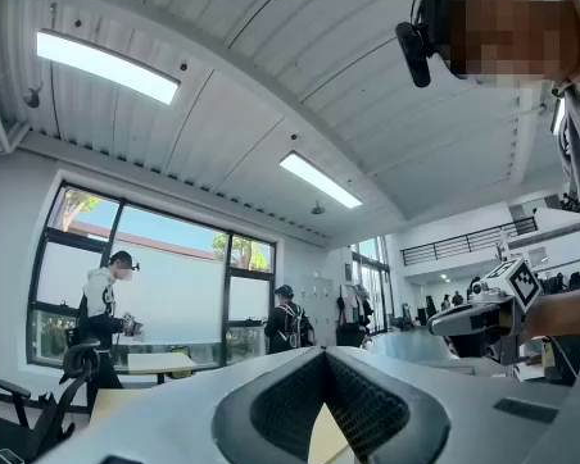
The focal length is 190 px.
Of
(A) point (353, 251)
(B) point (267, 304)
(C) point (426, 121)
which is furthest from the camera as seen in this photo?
(A) point (353, 251)

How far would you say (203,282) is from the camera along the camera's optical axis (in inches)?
113.64

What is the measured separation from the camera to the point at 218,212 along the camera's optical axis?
301.4 centimetres

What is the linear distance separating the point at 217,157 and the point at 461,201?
11.960 ft

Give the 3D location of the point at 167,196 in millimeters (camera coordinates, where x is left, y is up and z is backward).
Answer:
(1711, 511, -2550)

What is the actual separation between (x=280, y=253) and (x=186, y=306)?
6.211ft

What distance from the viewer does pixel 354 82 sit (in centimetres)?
134.3

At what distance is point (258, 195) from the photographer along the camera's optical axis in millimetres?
2985

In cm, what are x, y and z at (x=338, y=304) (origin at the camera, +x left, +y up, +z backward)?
(-103.8, -159.9, -396.9)

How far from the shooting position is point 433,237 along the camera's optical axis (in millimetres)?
4513

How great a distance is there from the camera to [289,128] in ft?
6.075

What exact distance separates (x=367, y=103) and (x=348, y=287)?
12.505 feet

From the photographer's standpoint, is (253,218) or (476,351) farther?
(253,218)

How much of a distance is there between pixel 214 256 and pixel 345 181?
7.713ft

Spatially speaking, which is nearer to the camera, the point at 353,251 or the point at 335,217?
the point at 335,217

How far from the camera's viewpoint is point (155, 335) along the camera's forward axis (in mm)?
2205

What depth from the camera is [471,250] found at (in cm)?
364.6

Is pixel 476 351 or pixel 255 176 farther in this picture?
pixel 255 176

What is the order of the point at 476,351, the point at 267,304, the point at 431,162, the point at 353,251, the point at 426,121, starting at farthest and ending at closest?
the point at 353,251
the point at 267,304
the point at 431,162
the point at 426,121
the point at 476,351

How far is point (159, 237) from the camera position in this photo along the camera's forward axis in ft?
8.701

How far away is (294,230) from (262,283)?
48.51 inches

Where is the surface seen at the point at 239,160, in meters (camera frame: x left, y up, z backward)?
(0.615, 0.855, -2.292)

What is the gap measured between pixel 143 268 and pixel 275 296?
223.8 cm
